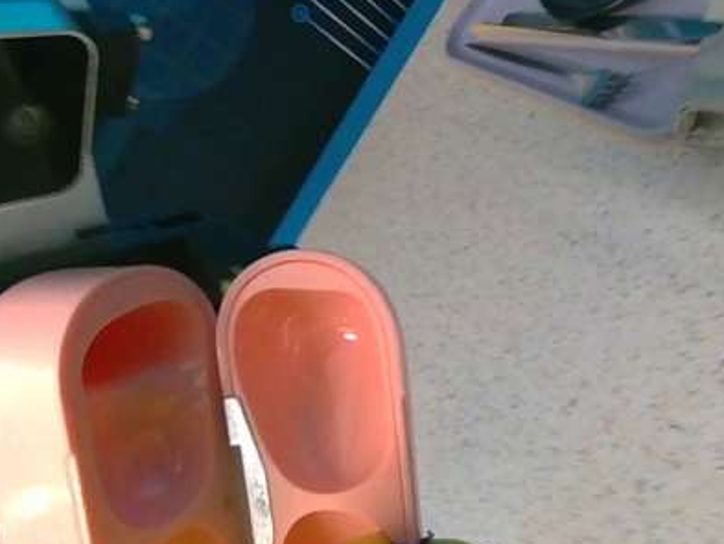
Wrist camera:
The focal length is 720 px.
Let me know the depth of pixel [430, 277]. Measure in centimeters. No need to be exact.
Depth: 54 centimeters.

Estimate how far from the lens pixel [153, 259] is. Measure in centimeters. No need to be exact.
That's 20 centimeters.

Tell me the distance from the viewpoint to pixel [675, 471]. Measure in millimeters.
Roughly 327 millimeters from the viewpoint.

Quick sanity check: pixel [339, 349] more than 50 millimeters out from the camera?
Yes.

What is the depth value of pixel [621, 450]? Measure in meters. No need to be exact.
Maybe 0.35 meters.

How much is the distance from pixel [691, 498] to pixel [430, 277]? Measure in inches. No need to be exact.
approx 10 inches

